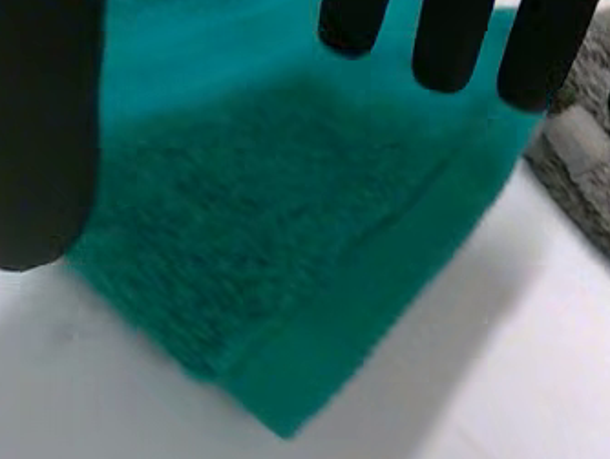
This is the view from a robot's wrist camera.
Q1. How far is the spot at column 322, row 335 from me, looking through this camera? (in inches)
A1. 6.5

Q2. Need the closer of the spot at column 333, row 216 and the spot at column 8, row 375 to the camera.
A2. spot at column 8, row 375

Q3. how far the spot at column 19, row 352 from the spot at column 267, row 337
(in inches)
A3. 2.0

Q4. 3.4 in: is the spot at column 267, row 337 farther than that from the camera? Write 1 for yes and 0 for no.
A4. 1

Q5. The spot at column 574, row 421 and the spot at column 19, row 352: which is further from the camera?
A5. spot at column 574, row 421

